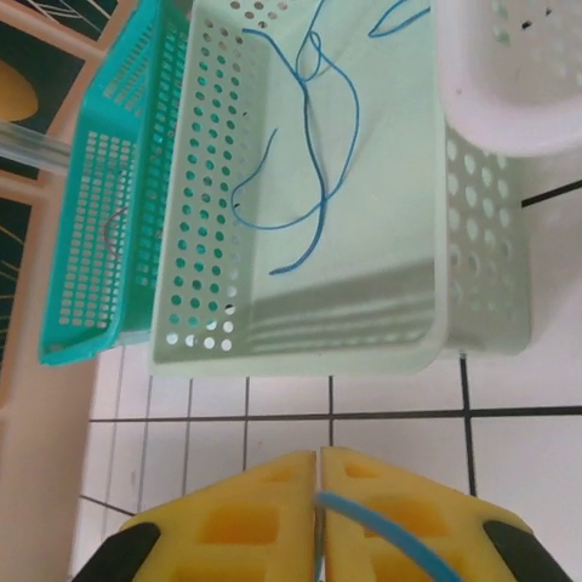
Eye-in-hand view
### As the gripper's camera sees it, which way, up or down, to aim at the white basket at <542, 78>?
Up.

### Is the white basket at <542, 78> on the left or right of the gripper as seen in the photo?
Right.

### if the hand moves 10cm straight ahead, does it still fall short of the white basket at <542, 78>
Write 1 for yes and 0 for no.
1

